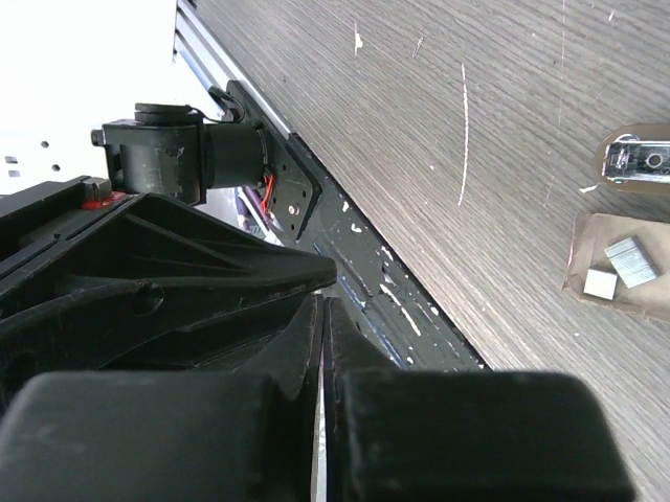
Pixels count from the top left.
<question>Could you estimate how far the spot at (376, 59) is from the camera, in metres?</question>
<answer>The spot at (376, 59) sits about 0.282 metres away.</answer>
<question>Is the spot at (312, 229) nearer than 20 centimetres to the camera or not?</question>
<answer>No</answer>
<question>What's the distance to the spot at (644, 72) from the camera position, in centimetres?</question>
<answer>The camera is 16.4 centimetres from the spot at (644, 72).</answer>
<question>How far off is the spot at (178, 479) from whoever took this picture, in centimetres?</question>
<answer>Somewhere near 2.9 centimetres.</answer>
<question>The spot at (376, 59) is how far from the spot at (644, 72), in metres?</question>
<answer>0.163 metres or so.</answer>
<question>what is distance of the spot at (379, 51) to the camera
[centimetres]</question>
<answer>27.8 centimetres or so.</answer>
